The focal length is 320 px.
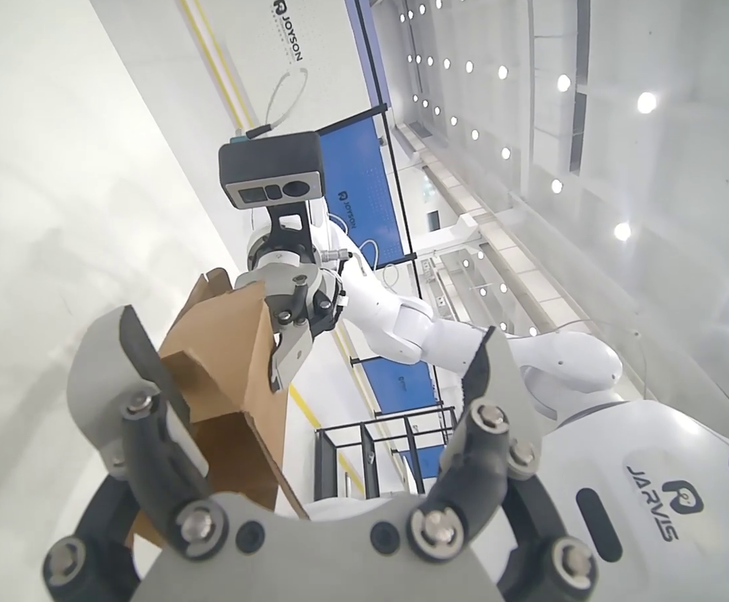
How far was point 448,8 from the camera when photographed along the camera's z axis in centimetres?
568.1

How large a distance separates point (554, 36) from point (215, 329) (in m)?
5.885

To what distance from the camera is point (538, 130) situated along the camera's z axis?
505.2 centimetres

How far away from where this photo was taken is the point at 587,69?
4.046m

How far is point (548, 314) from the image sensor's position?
5219 mm

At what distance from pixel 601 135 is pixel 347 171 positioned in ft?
11.395

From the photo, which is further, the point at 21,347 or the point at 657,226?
the point at 657,226

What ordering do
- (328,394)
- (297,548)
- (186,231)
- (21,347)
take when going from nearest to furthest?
(297,548) < (21,347) < (186,231) < (328,394)

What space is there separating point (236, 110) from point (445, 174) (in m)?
5.093

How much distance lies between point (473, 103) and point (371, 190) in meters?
4.374

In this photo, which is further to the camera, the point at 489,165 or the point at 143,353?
the point at 489,165

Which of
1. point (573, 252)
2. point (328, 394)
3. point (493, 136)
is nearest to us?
point (328, 394)

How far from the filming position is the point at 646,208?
13.021 feet

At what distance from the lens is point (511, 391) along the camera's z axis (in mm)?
97

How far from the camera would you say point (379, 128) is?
302.8 centimetres

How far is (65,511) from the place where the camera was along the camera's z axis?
0.206 m

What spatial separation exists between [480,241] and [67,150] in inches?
256.85

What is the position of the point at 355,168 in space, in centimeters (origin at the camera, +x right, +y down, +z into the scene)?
(-8.0, -120.2, 292.1)

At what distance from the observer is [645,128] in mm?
3687

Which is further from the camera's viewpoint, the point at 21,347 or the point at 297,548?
the point at 21,347

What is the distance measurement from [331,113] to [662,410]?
112.88 inches

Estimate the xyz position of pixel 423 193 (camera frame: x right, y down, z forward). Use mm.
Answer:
(1169, -2130, 6545)

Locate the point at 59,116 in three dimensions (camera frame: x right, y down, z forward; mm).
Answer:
(-323, -201, 287)
